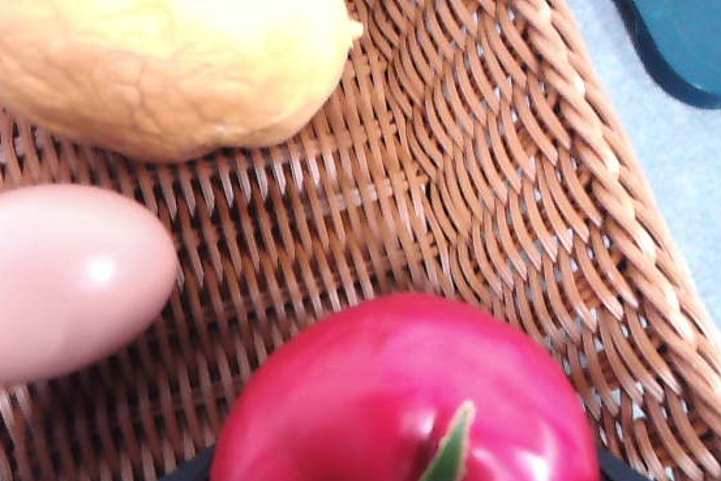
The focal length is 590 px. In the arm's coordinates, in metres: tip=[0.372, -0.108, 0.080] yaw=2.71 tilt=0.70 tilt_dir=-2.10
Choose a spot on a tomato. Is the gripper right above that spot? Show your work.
Tomato: at (406, 443)
Going straight down, the gripper lands at: (407, 455)
Gap right in the picture ≈ -0.003 m
Gap up in the picture ≈ -0.003 m
Picture right, in the arm's axes = (cos(yaw), sin(yaw)) = (cos(2.71), sin(2.71)) = (-0.908, 0.418)
Picture up, in the arm's axes = (-sin(yaw), cos(yaw)) = (-0.418, -0.908)
Move = gap right × picture right + gap up × picture up = -0.003 × (-0.908, 0.418) + (-0.003) × (-0.418, -0.908) = (0.004, 0.001) m
Target = tip + move = (0.372, -0.108) + (0.004, 0.001) = (0.376, -0.107) m
Distance to move = √(0.004² + 0.001²) = 0.004 m
Lined up (within 0.02 m)? 0.004 < 0.02, so yes
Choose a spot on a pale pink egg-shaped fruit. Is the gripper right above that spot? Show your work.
Pale pink egg-shaped fruit: at (59, 280)
Going straight down, the gripper lands at: (407, 455)
Gap right in the picture ≈ -0.077 m
Gap up in the picture ≈ 0.037 m
Picture right, in the arm's axes = (cos(yaw), sin(yaw)) = (cos(2.71), sin(2.71)) = (-0.908, 0.418)
Picture up, in the arm's axes = (-sin(yaw), cos(yaw)) = (-0.418, -0.908)
Move = gap right × picture right + gap up × picture up = -0.077 × (-0.908, 0.418) + 0.037 × (-0.418, -0.908) = (0.054, -0.066) m
Target = tip + move = (0.372, -0.108) + (0.054, -0.066) = (0.426, -0.174) m
Distance to move = √(0.054² + (-0.066)²) = 0.085 m
Lined up (within 0.02 m)? 0.085 ≥ 0.02, so no
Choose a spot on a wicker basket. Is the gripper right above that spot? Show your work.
Wicker basket: at (550, 194)
Going straight down, the gripper lands at: (407, 455)
Gap right in the picture ≈ 0.037 m
Gap up in the picture ≈ 0.064 m
Picture right, in the arm's axes = (cos(yaw), sin(yaw)) = (cos(2.71), sin(2.71)) = (-0.908, 0.418)
Picture up, in the arm's axes = (-sin(yaw), cos(yaw)) = (-0.418, -0.908)
Move = gap right × picture right + gap up × picture up = 0.037 × (-0.908, 0.418) + 0.064 × (-0.418, -0.908) = (-0.060, -0.043) m
Target = tip + move = (0.372, -0.108) + (-0.060, -0.043) = (0.312, -0.151) m
Distance to move = √((-0.060)² + (-0.043)²) = 0.074 m
Lined up (within 0.02 m)? 0.074 ≥ 0.02, so no
